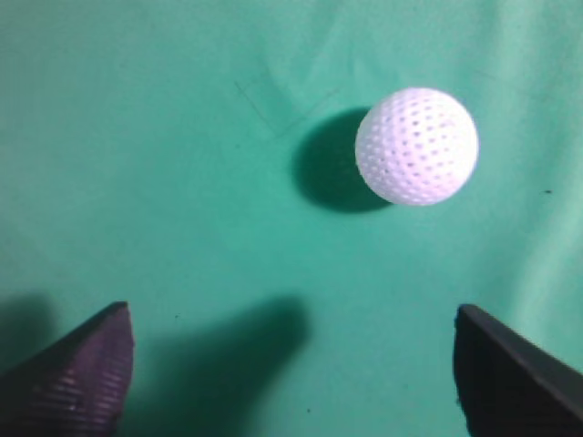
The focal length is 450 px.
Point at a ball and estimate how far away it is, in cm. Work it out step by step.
Position in the image: (417, 141)
Edges: (355, 147), (478, 147)
Size in the image = 478 - 355 = 123 px
Actual size ~ 3.8 cm
Depth = focal length * actual size / size in the image = 450 * 3.8 / 123 = 13.9 cm
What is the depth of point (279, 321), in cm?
19.3
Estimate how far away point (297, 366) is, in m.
0.194
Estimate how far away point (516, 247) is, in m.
0.176
